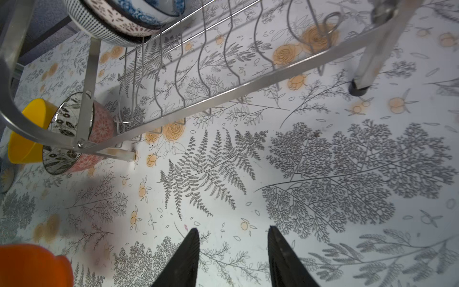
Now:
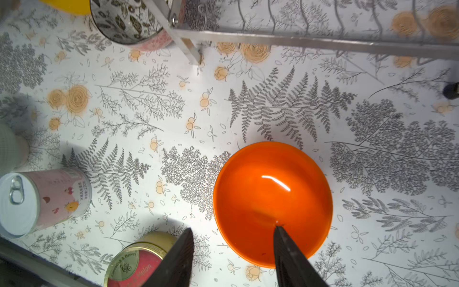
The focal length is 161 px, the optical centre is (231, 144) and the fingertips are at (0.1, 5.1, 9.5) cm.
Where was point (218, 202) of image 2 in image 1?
out of view
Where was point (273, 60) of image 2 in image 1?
[188, 131]
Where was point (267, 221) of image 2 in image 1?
out of view
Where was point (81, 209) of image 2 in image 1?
out of view
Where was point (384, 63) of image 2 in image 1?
[280, 92]
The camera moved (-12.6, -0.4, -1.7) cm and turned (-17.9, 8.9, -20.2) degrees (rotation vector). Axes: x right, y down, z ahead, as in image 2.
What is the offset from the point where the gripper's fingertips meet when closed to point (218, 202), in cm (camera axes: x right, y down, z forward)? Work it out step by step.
Same point in image 1: out of view, so can't triangulate
Depth ~ 16.6 cm
Right of the camera ~ -1.4 cm
Down from the camera ~ 5.6 cm
Offset = (right, down, depth) - fingertips = (-1.4, 5.6, 16.6) - (0.1, 5.1, 9.5) = (-1.5, 0.5, 7.1) cm
If I closed now, would that point be between the fingertips? no
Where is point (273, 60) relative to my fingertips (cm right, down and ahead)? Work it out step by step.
Same point in image 1: (188, 131)
Lens distortion: small
With the camera's turn undone = (188, 131) rotated by (17.9, -8.9, 20.2) degrees = (173, 54)
Shift in x = 173 - 273 = -100 px
Pixels from centre = 173 - 231 = -58 px
Depth = (focal length * move right - pixels from centre * move ahead) / shift = (161 * (-12.6) - (-58) * (-1.7)) / (-100) = (-2028.6 - 98.6) / (-100) = -2127.2 / (-100) = 21.3 cm
Right of the camera ~ 5.5 cm
Down from the camera ~ -10.4 cm
Offset = (right, down, depth) - fingertips = (5.5, -10.4, 21.3) - (0.1, 5.1, 9.5) = (5.4, -15.5, 11.8) cm
If I closed now, would that point be between the fingertips? no
